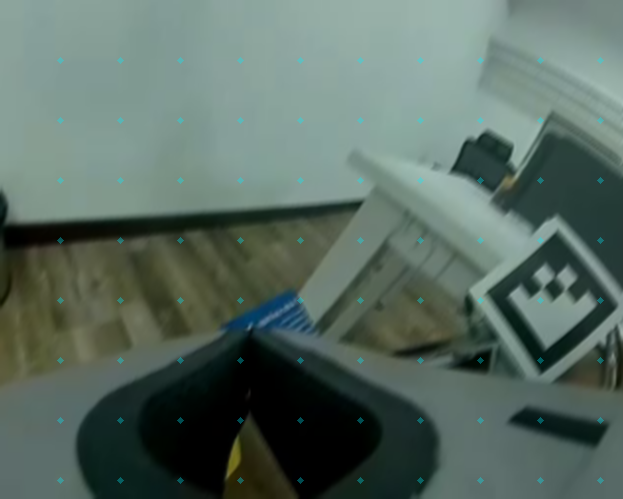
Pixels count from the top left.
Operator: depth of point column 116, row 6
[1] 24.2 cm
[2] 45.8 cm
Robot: 2
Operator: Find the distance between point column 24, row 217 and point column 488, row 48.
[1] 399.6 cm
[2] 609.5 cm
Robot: 1
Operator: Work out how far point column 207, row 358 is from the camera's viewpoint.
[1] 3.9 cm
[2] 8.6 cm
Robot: 2
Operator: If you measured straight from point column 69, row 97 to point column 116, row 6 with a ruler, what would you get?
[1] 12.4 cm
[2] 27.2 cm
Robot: 2
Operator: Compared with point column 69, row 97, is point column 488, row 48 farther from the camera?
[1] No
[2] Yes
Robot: 2
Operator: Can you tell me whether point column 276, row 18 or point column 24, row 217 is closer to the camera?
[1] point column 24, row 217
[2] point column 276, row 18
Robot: 1
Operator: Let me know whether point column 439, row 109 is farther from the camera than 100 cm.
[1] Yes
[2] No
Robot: 1
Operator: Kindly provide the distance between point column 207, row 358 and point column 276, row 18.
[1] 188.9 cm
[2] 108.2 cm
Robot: 2
